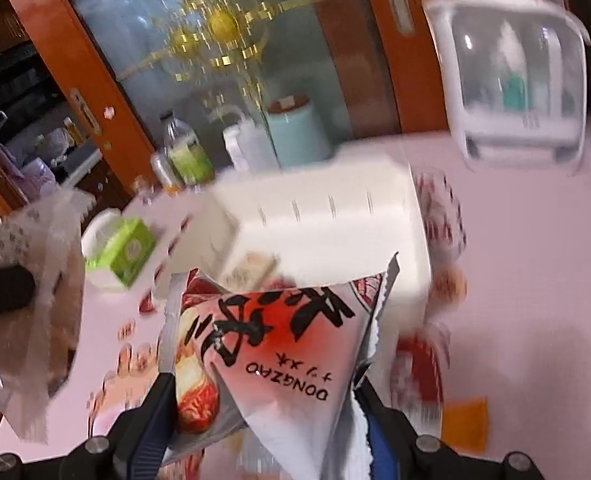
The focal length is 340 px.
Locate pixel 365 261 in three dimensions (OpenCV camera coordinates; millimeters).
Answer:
(93, 27, 439)

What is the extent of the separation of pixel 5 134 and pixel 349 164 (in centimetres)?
216.8

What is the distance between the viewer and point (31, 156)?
1371mm

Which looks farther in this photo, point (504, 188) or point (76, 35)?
point (76, 35)

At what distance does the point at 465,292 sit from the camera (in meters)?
0.357

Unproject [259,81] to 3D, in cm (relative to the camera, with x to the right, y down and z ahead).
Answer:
(-7.1, -35.5, 67.9)

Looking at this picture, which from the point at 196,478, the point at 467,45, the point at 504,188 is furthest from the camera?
the point at 504,188

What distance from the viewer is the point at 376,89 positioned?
25.99 inches

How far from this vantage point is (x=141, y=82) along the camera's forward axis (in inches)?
27.28

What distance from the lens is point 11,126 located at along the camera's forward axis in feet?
4.813

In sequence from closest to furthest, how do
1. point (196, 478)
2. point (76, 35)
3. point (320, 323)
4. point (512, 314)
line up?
point (320, 323), point (196, 478), point (512, 314), point (76, 35)

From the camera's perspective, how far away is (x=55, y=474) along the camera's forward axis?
0.161ft

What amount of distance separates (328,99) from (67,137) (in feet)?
5.167

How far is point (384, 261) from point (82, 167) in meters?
1.681

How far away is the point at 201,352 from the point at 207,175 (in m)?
0.709

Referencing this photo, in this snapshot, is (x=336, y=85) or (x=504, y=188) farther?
(x=336, y=85)

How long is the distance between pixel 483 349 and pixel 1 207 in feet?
5.109

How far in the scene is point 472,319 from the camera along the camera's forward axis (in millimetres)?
329

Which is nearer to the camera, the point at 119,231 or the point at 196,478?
the point at 196,478

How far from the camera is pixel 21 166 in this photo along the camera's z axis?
1200mm

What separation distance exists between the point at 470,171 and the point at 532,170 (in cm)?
12.7

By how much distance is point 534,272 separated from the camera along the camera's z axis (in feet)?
1.131

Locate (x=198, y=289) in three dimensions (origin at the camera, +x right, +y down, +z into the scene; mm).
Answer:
(-39, 20, 129)
